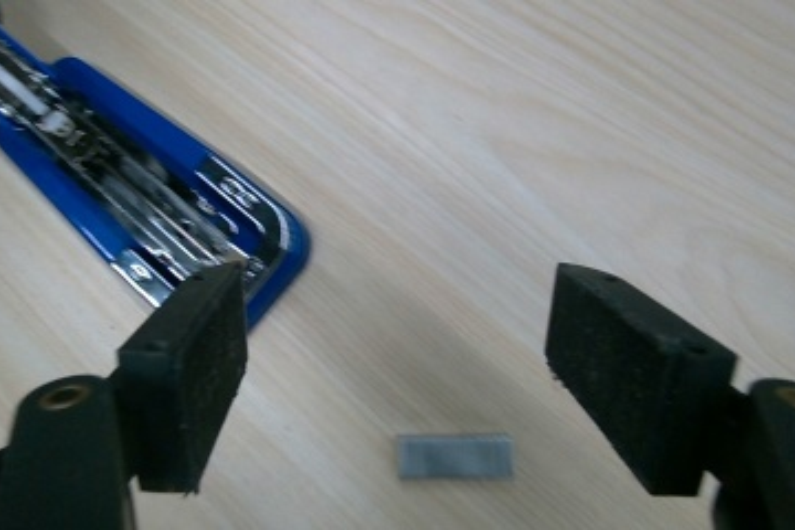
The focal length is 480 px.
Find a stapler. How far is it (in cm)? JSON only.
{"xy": [171, 213], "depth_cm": 17.2}
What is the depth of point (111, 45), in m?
0.206
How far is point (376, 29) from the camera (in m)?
0.195
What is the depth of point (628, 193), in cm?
17.0
